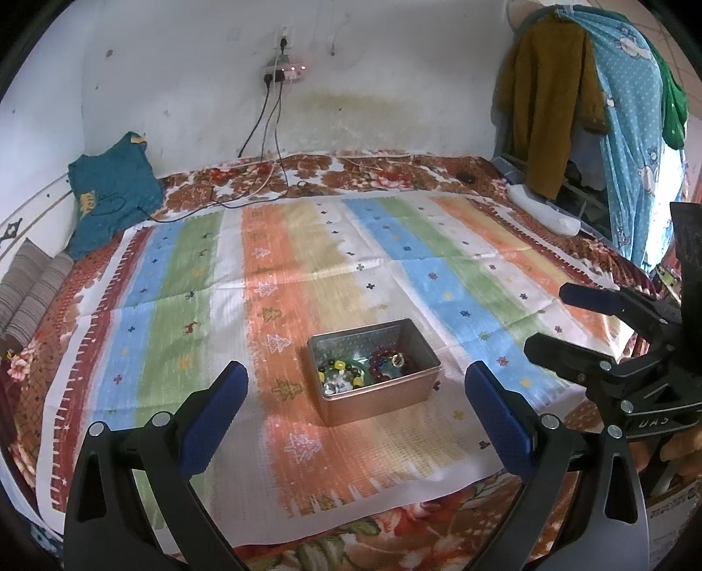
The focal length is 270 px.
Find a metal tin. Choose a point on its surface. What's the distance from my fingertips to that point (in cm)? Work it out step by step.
Where the fingertips would meet: pixel (355, 360), depth ≈ 13.1 cm
Metal tin: pixel (377, 398), depth ≈ 28.2 cm
Forward = object depth - fingertip depth = 28.2 - 13.1 = 15.1 cm
Right of the fingertips ≈ 2.5 cm
Down from the fingertips ≈ 8.5 cm
Distance = sqrt(forward^2 + right^2 + down^2) = sqrt(15.1^2 + 2.5^2 + 8.5^2) = 17.5 cm
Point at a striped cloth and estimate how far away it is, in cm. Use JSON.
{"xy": [281, 272], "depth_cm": 51.7}
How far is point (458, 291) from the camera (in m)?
0.523
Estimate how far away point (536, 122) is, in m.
0.860
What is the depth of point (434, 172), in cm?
111.0
